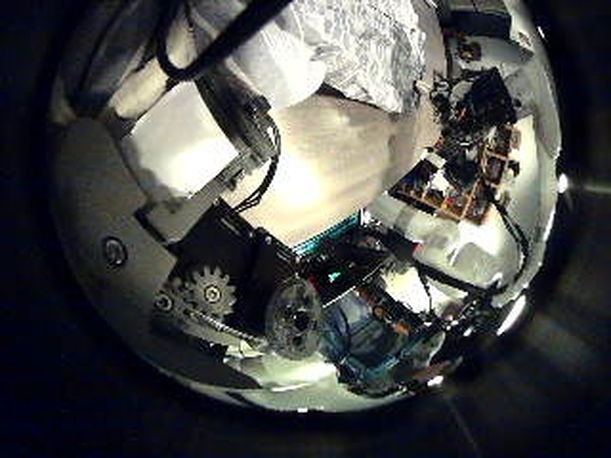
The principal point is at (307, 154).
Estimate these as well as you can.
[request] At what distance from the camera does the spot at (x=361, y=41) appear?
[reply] around 18.4 centimeters
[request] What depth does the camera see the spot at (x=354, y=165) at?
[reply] around 25.3 centimeters
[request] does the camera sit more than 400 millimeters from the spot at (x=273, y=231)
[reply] no
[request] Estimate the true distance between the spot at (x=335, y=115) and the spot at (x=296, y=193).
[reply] around 12.7 centimeters
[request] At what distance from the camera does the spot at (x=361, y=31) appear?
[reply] around 17.6 centimeters
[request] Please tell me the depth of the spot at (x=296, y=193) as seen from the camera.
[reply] around 20.7 centimeters
